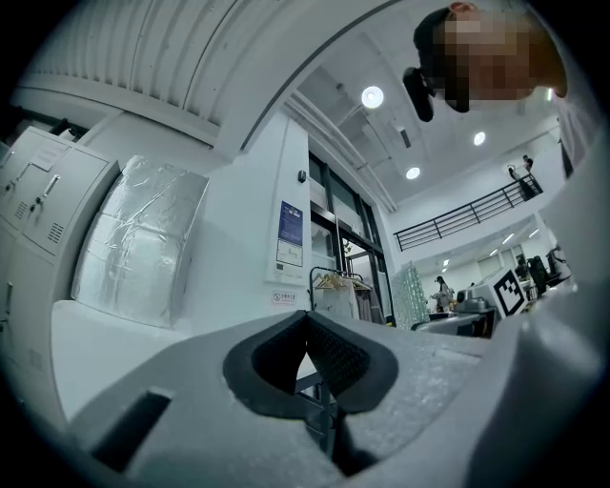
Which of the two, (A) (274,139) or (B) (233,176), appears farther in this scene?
(A) (274,139)

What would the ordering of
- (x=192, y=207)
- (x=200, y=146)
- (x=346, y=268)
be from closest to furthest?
1. (x=192, y=207)
2. (x=200, y=146)
3. (x=346, y=268)

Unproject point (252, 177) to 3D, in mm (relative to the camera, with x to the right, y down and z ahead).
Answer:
(-524, -639, 1314)

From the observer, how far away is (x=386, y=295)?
358.7 centimetres

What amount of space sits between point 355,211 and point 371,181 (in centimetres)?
120.0

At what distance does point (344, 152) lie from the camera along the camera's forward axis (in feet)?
10.989

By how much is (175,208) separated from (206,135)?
100.8 cm

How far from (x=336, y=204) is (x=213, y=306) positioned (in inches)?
120.05

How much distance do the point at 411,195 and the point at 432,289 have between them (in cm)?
375.6

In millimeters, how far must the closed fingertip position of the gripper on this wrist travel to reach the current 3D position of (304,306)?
1277

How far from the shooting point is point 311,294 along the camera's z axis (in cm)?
132.4

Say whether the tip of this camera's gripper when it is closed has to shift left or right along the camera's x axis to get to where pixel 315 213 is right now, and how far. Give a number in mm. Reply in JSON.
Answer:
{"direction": "right", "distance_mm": 153}

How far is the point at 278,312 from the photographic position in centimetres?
109.1

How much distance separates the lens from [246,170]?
1.291m

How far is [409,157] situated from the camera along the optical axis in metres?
3.652

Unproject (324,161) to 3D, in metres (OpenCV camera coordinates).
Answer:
(0.497, -2.045, 3.362)

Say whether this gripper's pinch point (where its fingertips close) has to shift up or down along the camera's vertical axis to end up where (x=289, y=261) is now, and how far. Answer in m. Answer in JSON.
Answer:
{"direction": "down", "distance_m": 0.123}

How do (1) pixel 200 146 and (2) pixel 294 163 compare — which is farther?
(2) pixel 294 163

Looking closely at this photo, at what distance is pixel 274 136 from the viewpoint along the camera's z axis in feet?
5.941

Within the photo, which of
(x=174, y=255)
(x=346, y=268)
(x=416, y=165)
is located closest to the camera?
(x=174, y=255)

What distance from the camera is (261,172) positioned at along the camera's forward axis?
1.422m

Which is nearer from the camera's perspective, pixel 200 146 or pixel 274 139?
pixel 200 146

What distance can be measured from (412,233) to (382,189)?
2046 mm

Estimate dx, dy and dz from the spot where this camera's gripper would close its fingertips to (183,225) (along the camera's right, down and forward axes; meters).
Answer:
(-0.492, -0.120, 0.364)

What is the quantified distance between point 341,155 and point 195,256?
13.072 feet

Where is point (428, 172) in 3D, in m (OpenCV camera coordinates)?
(4.466, -2.502, 3.971)

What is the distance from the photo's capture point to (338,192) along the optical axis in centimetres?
363.8
